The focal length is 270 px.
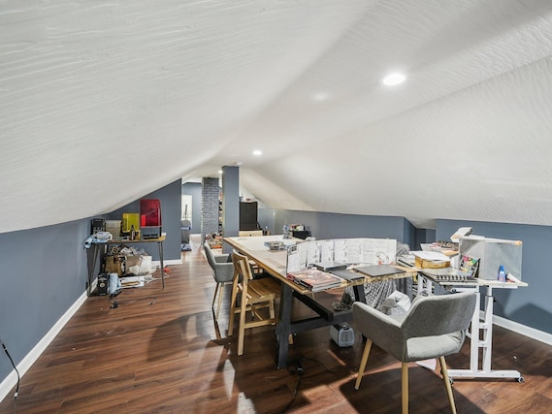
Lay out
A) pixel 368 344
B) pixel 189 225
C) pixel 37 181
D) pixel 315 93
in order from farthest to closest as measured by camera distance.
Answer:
1. pixel 189 225
2. pixel 315 93
3. pixel 368 344
4. pixel 37 181

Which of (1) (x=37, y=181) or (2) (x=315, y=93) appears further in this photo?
(2) (x=315, y=93)

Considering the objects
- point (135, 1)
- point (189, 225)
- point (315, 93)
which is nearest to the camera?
point (135, 1)

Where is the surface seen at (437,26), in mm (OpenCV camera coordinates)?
(795, -888, 1307)

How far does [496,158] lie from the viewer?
2223 mm

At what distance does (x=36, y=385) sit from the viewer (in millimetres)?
1981

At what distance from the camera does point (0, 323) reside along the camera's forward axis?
1.86 meters

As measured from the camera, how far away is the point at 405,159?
115 inches

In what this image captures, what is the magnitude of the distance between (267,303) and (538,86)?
2.86m

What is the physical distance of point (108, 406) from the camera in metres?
1.77

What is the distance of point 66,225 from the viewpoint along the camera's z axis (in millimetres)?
3042

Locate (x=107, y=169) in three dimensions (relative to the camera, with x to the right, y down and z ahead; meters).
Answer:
(-0.89, -0.20, 1.48)

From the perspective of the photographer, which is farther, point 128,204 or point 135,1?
point 128,204

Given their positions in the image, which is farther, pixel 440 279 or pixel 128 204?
pixel 128 204

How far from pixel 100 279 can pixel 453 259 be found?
4278 millimetres

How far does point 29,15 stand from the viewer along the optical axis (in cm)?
35

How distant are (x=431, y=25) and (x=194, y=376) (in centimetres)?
265

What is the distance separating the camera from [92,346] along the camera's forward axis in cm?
250

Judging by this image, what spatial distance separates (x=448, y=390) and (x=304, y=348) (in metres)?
1.16

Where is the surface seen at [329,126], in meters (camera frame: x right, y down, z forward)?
(0.60, -0.89, 2.98)

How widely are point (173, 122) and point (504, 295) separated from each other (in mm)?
3608

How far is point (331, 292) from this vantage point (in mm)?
3868

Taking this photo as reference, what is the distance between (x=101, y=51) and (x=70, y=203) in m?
1.77
